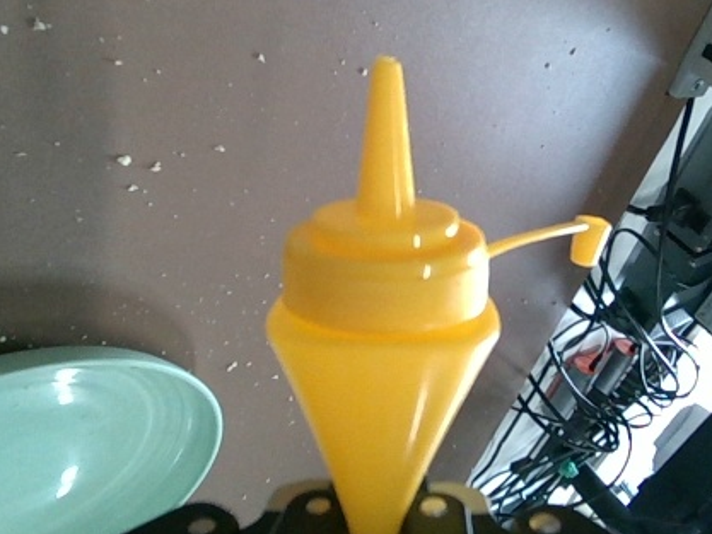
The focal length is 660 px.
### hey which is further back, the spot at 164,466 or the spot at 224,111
spot at 164,466

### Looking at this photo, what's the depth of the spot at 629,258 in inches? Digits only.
24.3

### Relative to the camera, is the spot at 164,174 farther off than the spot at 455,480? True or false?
false

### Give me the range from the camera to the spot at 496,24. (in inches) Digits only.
12.4

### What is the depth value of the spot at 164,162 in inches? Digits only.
10.8

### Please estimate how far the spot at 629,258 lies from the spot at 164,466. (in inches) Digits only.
17.7

